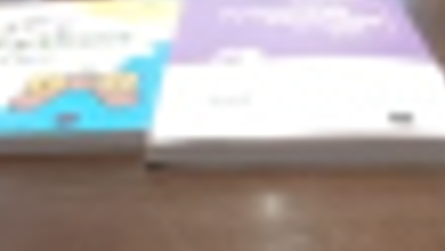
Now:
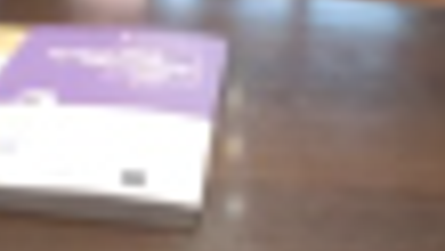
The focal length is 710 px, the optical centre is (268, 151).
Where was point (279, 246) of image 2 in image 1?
out of view
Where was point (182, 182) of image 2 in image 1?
out of view
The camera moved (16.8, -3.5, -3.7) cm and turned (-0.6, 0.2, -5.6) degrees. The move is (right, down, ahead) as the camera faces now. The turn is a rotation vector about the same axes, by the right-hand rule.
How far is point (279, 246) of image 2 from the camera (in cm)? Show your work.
Same point in image 1: out of view, so can't triangulate
Depth by eye: about 45.1 cm
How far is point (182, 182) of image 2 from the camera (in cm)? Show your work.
Same point in image 1: out of view, so can't triangulate
Depth by eye: about 46.7 cm
